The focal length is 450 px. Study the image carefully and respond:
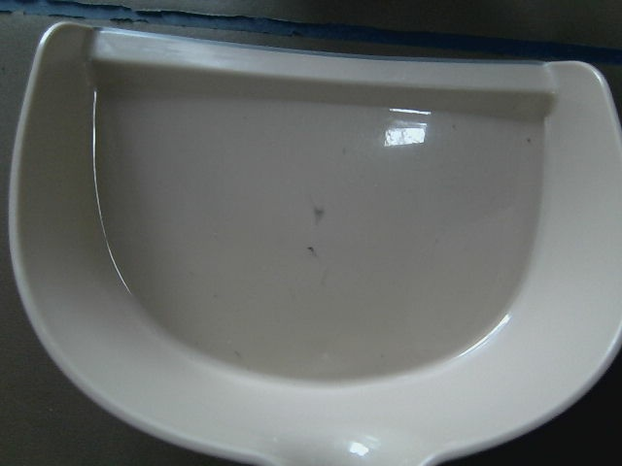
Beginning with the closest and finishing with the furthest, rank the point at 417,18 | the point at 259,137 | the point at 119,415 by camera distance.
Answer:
the point at 119,415 → the point at 259,137 → the point at 417,18

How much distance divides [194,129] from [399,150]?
0.325ft

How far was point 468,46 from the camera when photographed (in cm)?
24.5

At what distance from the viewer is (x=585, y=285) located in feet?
0.65

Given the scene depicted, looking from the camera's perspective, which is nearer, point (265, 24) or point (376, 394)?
point (376, 394)

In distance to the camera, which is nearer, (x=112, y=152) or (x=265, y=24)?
(x=112, y=152)

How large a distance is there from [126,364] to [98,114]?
4.66 inches

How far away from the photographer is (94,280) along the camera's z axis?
0.20 m

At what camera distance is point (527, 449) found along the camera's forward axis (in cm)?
20.2

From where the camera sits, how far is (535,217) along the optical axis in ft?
0.72

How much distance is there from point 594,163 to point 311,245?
137 mm

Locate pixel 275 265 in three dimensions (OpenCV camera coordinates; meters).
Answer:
(-0.017, 0.014, 0.208)

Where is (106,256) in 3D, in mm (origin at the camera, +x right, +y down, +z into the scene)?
(-93, 10, 205)

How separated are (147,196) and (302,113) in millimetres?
83

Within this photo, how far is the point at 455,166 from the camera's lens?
0.722 ft

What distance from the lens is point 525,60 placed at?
0.24m

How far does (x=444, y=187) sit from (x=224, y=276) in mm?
113

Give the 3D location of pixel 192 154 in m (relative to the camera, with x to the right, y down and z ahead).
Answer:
(-0.056, -0.038, 0.214)

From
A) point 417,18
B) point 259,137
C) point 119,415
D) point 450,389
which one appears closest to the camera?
point 119,415

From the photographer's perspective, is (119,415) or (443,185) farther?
(443,185)

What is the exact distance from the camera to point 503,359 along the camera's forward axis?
0.649ft

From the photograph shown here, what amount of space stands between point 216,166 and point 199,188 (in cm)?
1.3

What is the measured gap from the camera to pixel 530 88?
223 millimetres
